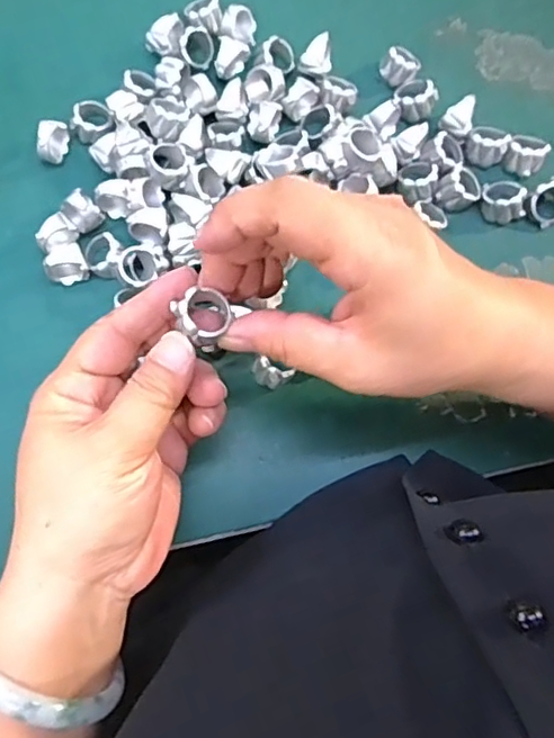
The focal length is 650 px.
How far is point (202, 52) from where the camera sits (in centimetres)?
36.6

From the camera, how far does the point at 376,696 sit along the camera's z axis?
7.34 inches

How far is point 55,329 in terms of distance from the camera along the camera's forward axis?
0.33m

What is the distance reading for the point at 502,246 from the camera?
1.185 feet

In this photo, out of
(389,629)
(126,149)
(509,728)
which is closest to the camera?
(509,728)

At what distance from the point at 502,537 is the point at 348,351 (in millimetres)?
80

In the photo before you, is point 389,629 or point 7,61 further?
point 7,61

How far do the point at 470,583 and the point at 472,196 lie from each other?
0.22 meters

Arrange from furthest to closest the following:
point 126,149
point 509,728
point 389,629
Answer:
point 126,149 → point 389,629 → point 509,728

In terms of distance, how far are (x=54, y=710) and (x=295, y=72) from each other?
0.34 metres

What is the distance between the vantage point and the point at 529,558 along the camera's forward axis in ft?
0.68

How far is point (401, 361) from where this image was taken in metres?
0.23

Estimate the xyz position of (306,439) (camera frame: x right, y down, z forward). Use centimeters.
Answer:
(1.4, 3.5, 33.3)

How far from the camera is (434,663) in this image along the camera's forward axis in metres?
0.19

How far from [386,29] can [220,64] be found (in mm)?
105

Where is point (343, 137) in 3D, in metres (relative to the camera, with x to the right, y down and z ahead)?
(0.033, -0.119, 0.332)

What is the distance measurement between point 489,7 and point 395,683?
38.0cm

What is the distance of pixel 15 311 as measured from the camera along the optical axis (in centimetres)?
32.9

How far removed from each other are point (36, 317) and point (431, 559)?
22.6 cm

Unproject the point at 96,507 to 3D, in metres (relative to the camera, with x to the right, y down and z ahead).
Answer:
(-0.063, 0.048, 0.219)

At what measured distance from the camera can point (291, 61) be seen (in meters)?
0.37

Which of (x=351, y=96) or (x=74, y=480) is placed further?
(x=351, y=96)

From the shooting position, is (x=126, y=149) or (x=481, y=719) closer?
(x=481, y=719)
